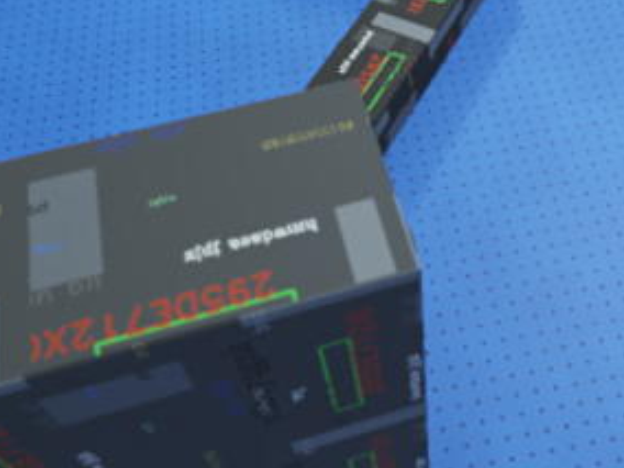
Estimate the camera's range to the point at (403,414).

11.0 inches

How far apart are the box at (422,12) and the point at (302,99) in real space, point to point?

10.4 inches

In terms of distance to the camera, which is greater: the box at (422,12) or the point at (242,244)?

The box at (422,12)

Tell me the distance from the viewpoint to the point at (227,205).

8.7 inches

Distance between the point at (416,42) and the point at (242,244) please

11.1 inches

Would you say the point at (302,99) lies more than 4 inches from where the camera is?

Yes

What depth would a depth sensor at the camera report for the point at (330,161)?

8.8 inches

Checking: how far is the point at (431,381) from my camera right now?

15.8 inches

